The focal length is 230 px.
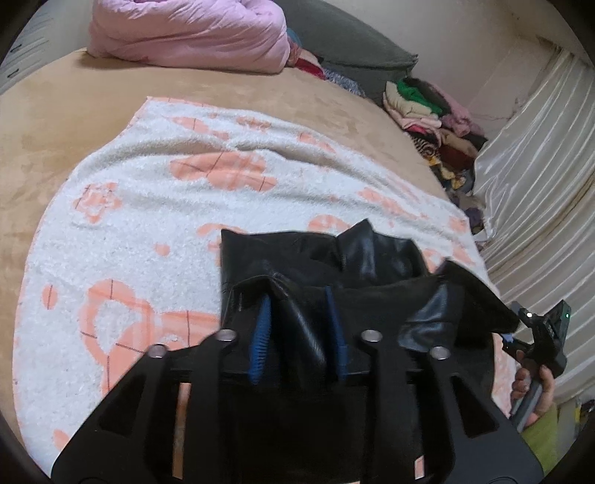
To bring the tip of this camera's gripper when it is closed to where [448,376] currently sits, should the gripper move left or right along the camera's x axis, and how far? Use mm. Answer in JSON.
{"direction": "right", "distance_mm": 49}

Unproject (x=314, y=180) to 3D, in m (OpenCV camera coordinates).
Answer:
(0.028, -0.095, 0.373)

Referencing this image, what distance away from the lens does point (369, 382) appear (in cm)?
6.0

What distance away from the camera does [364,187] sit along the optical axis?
45.0cm

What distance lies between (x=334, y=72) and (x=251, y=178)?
1.649 meters

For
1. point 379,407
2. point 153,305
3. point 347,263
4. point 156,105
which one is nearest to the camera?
point 379,407

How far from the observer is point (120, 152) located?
21.7 centimetres

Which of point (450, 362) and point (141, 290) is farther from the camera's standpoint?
point (141, 290)

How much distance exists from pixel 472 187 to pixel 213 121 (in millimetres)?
1970

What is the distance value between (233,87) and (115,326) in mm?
631

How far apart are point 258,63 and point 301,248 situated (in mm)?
791

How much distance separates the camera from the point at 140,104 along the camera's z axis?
31.2 cm

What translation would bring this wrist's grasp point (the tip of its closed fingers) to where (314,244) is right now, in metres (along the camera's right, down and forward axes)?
(0.021, -0.027, 0.131)

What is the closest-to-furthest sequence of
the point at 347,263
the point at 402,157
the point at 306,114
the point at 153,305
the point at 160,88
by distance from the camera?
the point at 153,305 < the point at 347,263 < the point at 160,88 < the point at 306,114 < the point at 402,157

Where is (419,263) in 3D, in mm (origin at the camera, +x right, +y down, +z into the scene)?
(200, 42, 334)

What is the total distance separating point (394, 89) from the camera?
1.419 m

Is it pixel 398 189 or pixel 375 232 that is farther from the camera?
pixel 398 189

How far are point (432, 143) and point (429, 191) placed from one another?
959 mm

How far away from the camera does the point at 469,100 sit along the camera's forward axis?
158.7 cm

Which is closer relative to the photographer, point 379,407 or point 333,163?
point 379,407

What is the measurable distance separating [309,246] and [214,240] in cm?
10.4

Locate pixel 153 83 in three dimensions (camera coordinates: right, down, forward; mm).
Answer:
(-354, -380, 383)

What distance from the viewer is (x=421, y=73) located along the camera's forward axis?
4.830 ft

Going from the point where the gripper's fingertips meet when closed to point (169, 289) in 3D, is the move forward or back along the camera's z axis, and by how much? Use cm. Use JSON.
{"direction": "forward", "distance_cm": 4.6}

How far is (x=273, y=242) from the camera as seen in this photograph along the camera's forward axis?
0.761 ft

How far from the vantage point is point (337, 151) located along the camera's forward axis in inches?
19.42

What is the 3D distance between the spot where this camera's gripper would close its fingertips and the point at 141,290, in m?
0.140
